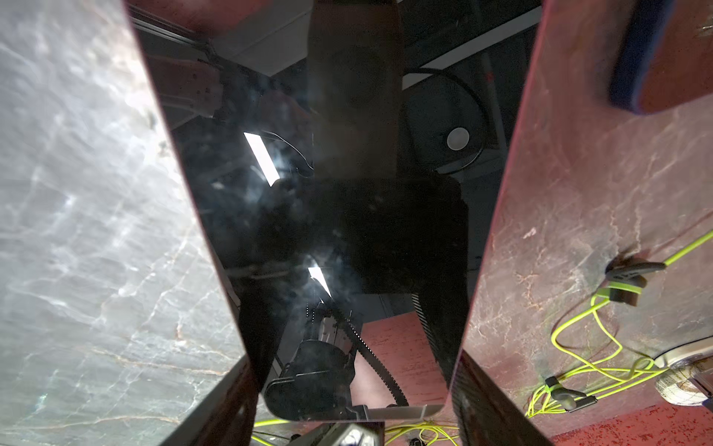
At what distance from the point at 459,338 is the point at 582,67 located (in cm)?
8.3

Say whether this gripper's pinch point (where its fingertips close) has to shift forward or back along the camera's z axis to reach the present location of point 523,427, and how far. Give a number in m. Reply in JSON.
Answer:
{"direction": "back", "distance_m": 0.035}

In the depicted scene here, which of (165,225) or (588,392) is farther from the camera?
(588,392)

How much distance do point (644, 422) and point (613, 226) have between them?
664 mm

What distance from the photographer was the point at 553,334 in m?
0.172

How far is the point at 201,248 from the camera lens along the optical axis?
0.274ft

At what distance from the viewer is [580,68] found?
0.070 meters

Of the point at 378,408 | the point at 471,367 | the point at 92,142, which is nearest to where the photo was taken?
the point at 92,142

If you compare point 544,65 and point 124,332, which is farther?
point 124,332

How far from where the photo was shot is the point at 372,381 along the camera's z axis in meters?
0.096

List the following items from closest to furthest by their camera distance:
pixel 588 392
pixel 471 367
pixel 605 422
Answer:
pixel 471 367, pixel 588 392, pixel 605 422

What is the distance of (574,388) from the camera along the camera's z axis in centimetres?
27.3

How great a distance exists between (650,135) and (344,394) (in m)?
0.143

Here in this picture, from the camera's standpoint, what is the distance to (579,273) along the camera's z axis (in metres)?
0.135

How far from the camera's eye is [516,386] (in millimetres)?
236

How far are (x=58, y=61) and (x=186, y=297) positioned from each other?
74 mm

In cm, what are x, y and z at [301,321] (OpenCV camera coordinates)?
(-1.7, 3.1, 8.4)

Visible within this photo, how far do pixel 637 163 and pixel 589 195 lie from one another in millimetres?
18

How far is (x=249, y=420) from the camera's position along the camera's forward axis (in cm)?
8.6

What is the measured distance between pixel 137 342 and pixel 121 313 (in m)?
0.020

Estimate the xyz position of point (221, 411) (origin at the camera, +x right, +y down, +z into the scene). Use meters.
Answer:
(-0.036, 0.049, 0.068)

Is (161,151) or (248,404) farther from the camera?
(248,404)

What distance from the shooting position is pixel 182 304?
9.8cm

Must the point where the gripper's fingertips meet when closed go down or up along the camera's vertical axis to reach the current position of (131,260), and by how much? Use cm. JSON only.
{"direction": "up", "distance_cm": 3.8}

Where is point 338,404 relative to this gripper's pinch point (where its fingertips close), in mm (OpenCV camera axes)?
(-6, 20, 7)

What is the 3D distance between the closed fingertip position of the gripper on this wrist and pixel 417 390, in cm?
2.7

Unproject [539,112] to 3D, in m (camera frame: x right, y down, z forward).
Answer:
(0.056, -0.031, 0.076)
